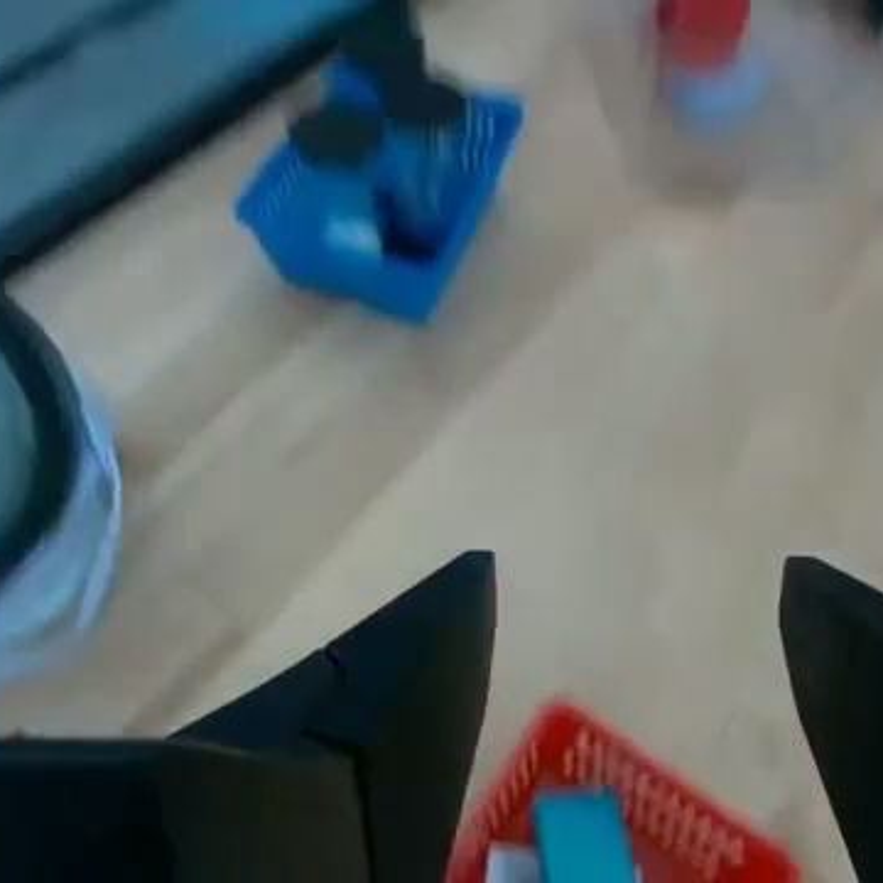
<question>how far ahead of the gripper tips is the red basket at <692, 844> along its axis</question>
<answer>15.1 centimeters</answer>
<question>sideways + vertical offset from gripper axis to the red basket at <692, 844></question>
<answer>4.3 centimeters right / 20.5 centimeters down</answer>
